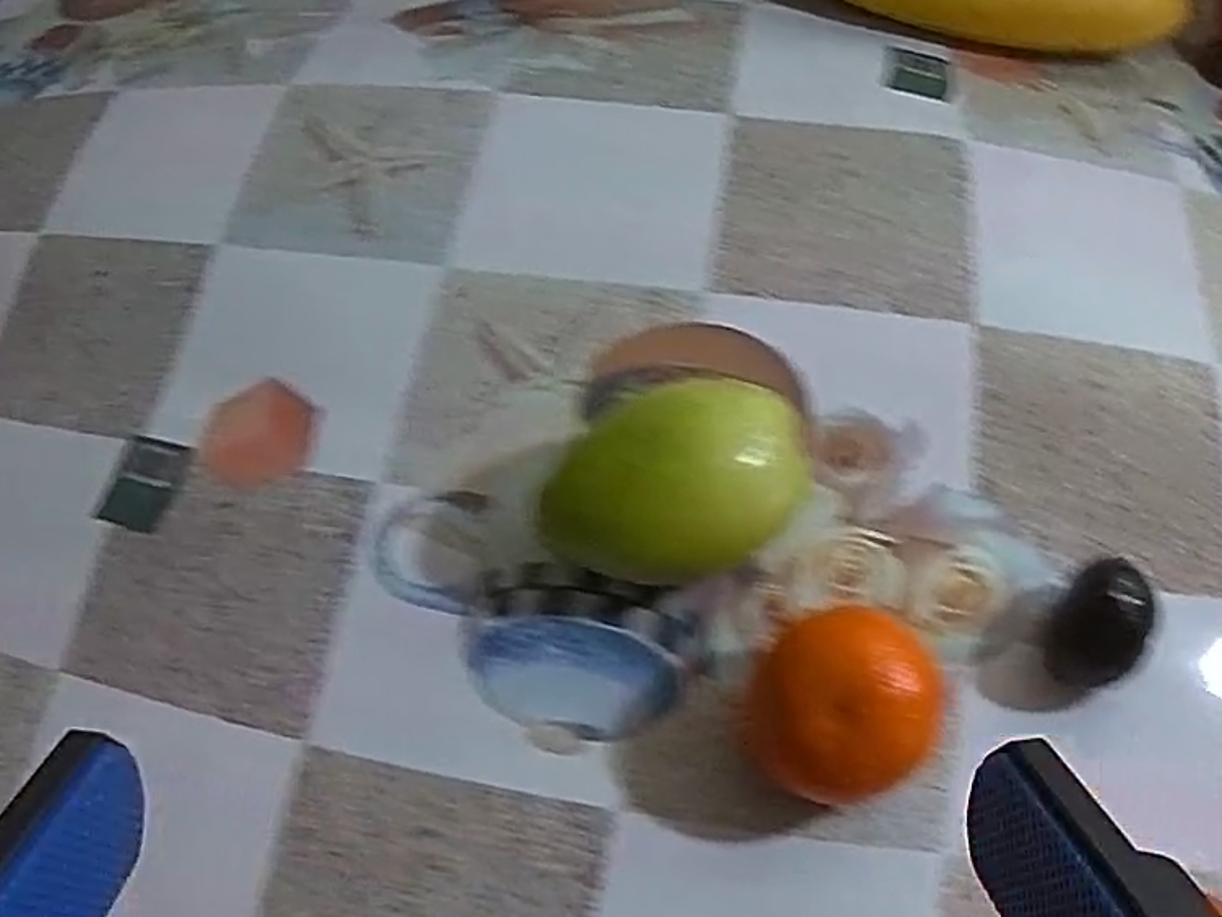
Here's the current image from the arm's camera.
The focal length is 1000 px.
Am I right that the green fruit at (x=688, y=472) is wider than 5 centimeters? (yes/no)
no
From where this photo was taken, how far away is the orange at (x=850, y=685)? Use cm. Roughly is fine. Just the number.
16
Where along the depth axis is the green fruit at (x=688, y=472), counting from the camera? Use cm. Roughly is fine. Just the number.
19
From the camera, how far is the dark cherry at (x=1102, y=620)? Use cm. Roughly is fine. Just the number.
17
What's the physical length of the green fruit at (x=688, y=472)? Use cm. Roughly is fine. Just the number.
5
